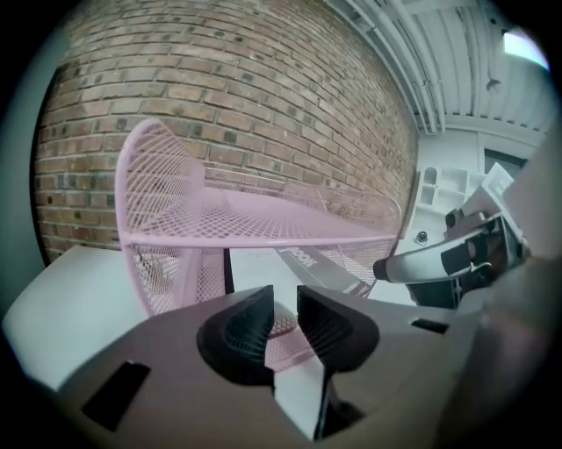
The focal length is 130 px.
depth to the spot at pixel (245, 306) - 2.7 inches
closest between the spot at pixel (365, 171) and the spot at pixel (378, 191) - The spot at pixel (365, 171)
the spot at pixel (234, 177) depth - 15.9 inches
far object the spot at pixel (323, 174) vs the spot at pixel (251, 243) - The spot at pixel (323, 174)
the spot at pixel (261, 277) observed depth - 5.5 inches
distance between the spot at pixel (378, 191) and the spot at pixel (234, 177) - 41.9 inches
